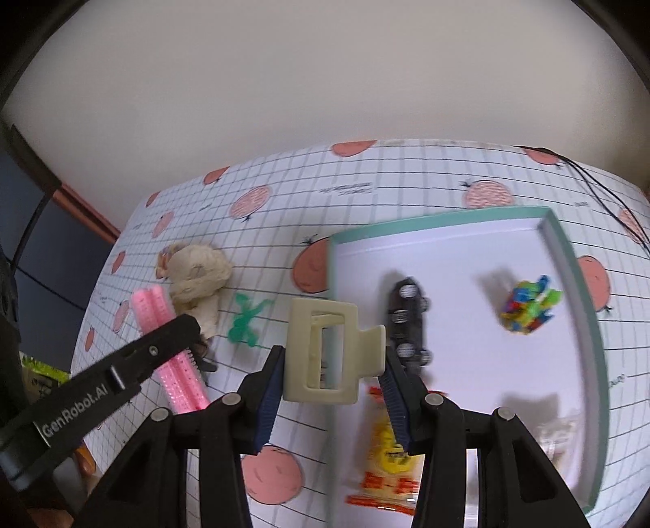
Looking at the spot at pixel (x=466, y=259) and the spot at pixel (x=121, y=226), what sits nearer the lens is the spot at pixel (x=466, y=259).
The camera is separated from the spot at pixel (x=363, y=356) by 4.4 inches.
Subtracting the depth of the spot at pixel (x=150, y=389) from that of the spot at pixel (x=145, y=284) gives 4.2 inches.
